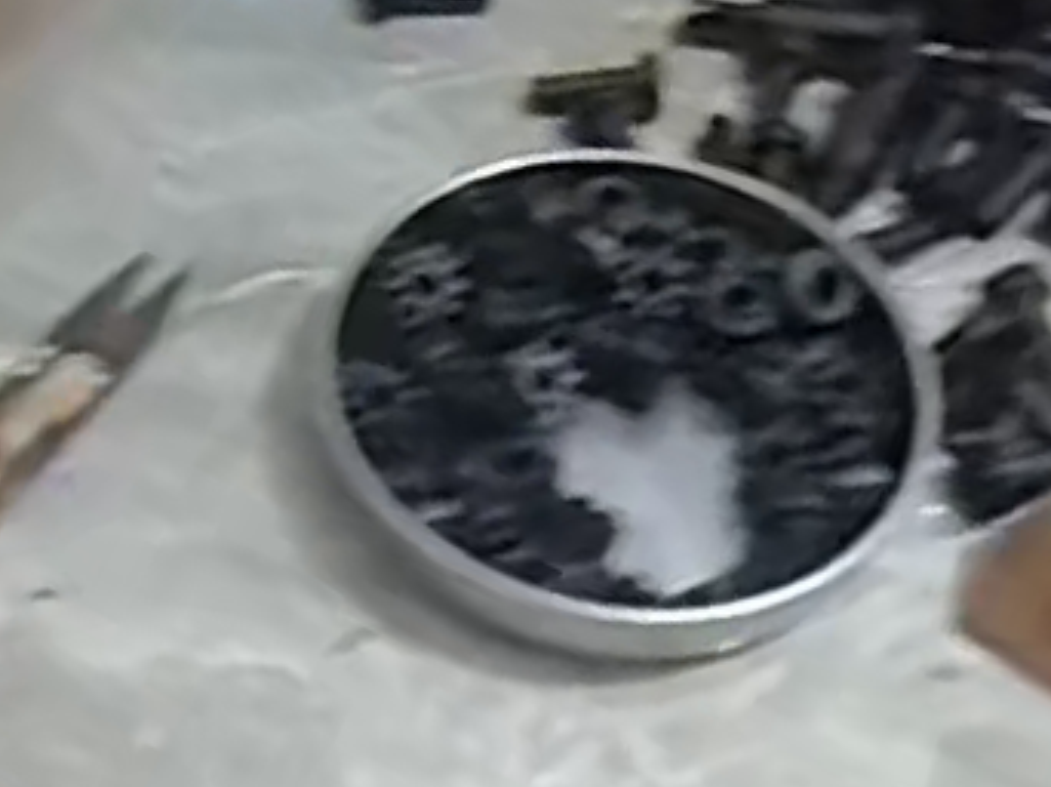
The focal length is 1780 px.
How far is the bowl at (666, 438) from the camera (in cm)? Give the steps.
Endpoints: (320, 407), (939, 407)
Actual span ~ 14.8 cm
Span in the image = 939 - 320 = 619 px
Distance from the camera = focal length * actual span / span in the image = 1780 * 14.8 / 619 = 42.6 cm
